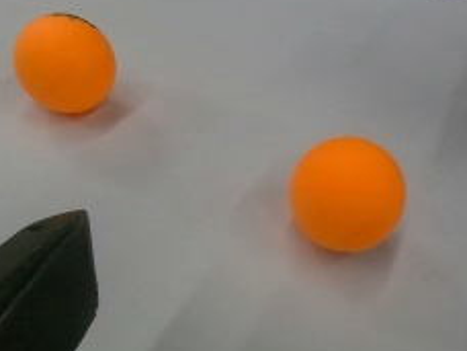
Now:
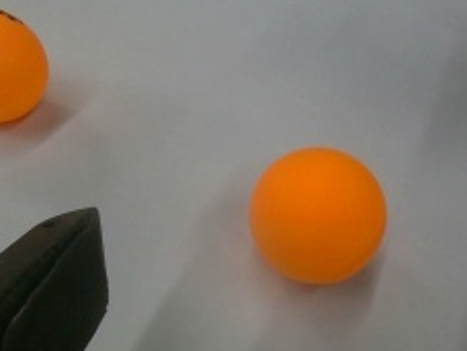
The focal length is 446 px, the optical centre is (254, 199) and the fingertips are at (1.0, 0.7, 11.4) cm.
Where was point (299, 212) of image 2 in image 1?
[334, 185]
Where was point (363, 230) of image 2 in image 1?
[387, 205]
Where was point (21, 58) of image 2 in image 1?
[95, 60]
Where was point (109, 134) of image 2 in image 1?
[164, 127]
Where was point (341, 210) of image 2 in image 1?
[369, 185]
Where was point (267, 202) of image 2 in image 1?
[306, 178]
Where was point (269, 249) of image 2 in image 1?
[305, 219]
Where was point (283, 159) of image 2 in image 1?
[320, 145]
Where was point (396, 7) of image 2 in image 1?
[412, 35]
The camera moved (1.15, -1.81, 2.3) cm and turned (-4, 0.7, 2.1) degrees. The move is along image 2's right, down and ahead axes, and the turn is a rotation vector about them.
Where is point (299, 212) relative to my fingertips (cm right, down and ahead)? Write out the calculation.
In image 1: (334, 185)
Lens distortion: small
Without the rotation = (334, 185) rotated by (4, -0.7, -2.1) degrees = (328, 151)
Parallax in y = 151 - 212 = -61 px
Pixels from centre = 151 - 199 = -48 px
Depth = (focal length × move down - pixels from centre × move ahead) / parallax = (446 × (-1.81) - (-48) × 2.3) / (-61) = (-807.26 - (-110.4)) / (-61) = -696.86 / (-61) = 11.4 cm
Right of the camera = (x - centre x) × depth / focal length = (299 - 254) × 11.4 / 446 = 1.2 cm
Down from the camera = (y - centre y) × depth / focal length = (212 - 199) × 11.4 / 446 = 0.3 cm
From the fingertips = (right, down, depth) - fingertips = (1.2, 0.3, 11.4) - (1.0, 0.7, 11.4) = (0.2, -0.4, 0.0) cm
Between the fingers? yes
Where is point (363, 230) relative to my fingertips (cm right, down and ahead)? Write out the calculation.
In image 1: (387, 205)
Lens distortion: small
Without the rotation = (387, 205) rotated by (4, -0.7, -2.1) degrees = (381, 169)
Parallax in y = 169 - 230 = -61 px
Pixels from centre = 169 - 199 = -30 px
Depth = (focal length × move down - pixels from centre × move ahead) / parallax = (446 × (-1.81) - (-30) × 2.3) / (-61) = (-807.26 - (-69)) / (-61) = -738.26 / (-61) = 12.1 cm
Right of the camera = (x - centre x) × depth / focal length = (363 - 254) × 12.1 / 446 = 3.0 cm
Down from the camera = (y - centre y) × depth / focal length = (230 - 199) × 12.1 / 446 = 0.8 cm
From the fingertips = (right, down, depth) - fingertips = (3.0, 0.8, 12.1) - (1.0, 0.7, 11.4) = (2.0, 0.1, 0.7) cm
Between the fingers? maybe
